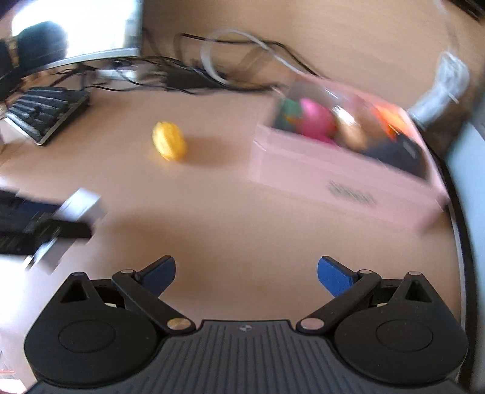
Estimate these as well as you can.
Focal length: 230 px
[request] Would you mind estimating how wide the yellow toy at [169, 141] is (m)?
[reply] Probably around 0.034 metres.
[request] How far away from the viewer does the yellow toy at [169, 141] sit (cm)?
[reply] The camera is 23.9 centimetres from the yellow toy at [169, 141].
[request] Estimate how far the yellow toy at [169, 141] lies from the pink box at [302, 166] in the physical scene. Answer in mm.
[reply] Around 148 millimetres.
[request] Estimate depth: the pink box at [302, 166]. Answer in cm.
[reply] About 19.7 centimetres from the camera.
